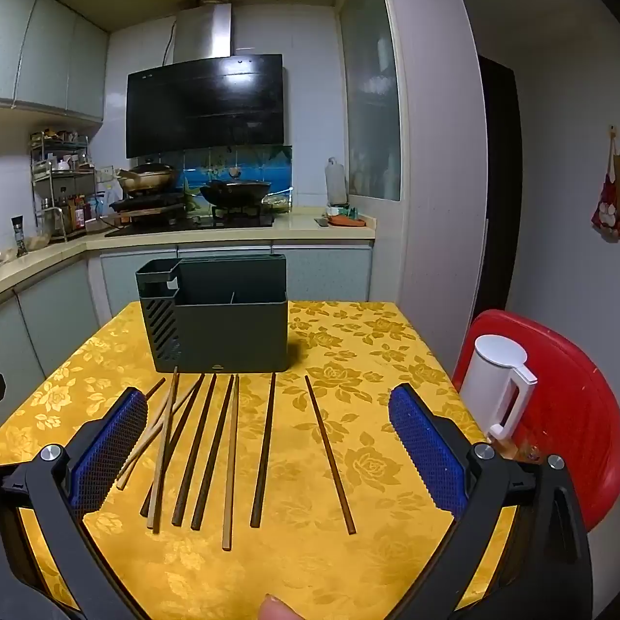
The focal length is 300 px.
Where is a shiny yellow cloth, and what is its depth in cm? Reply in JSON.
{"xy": [358, 350], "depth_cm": 49.4}
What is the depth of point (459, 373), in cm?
72.9
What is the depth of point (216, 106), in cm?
124.9
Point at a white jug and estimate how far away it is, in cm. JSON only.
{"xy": [496, 366], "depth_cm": 46.0}
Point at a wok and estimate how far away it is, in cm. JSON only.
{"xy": [234, 194], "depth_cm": 118.3}
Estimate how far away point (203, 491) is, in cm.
25.1
